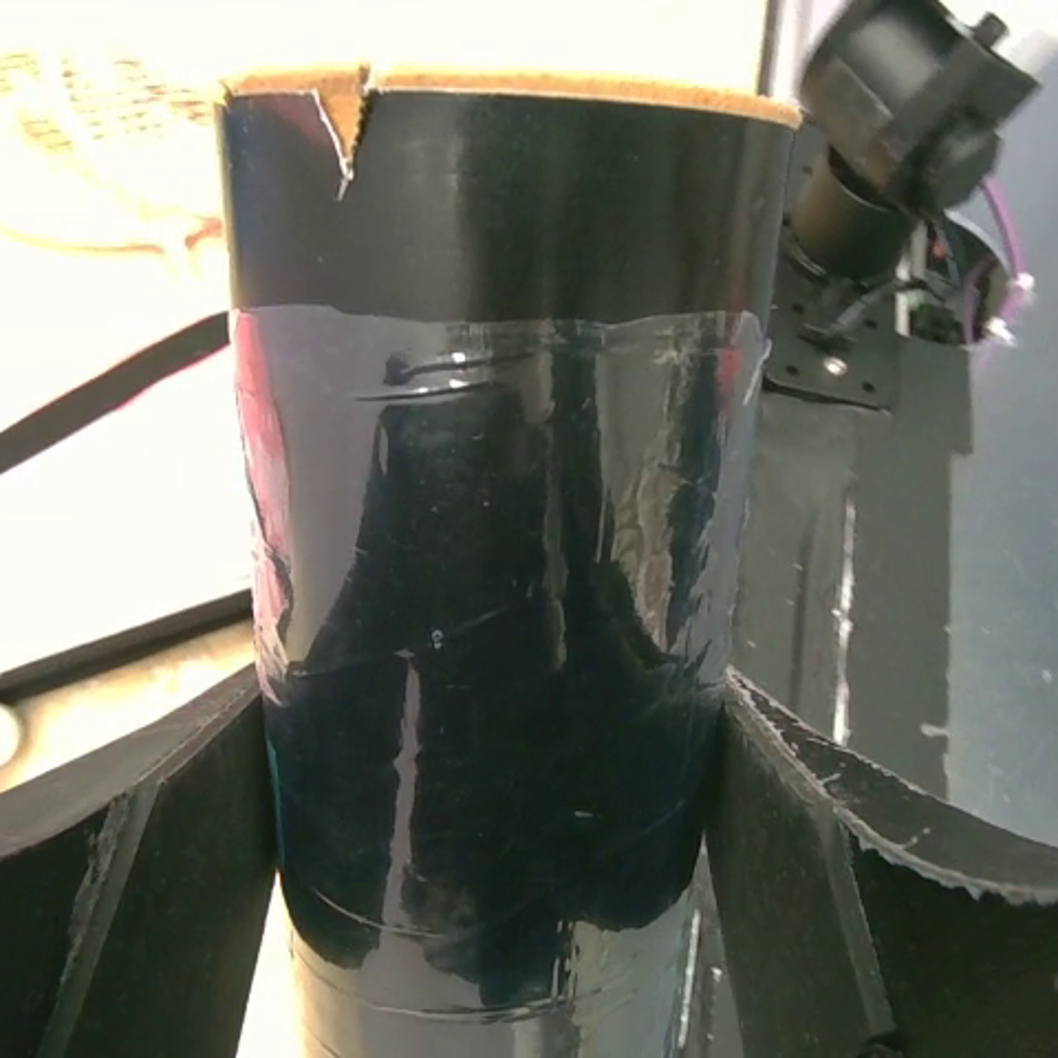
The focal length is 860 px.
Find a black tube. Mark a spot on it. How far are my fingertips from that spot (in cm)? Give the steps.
Where the fingertips would meet: pixel (497, 678), depth ≈ 14.8 cm
Black tube: pixel (499, 340), depth ≈ 7.7 cm
Forward = object depth - fingertip depth = 7.7 - 14.8 = -7.1 cm
Right of the fingertips ≈ 0.4 cm
Down from the fingertips ≈ -4.2 cm
Distance = √(forward² + right² + down²) = √((-7.1)² + 0.4² + (-4.2)²) = 8.3 cm
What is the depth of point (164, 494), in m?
0.354
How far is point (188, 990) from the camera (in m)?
0.099
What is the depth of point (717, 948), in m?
0.334
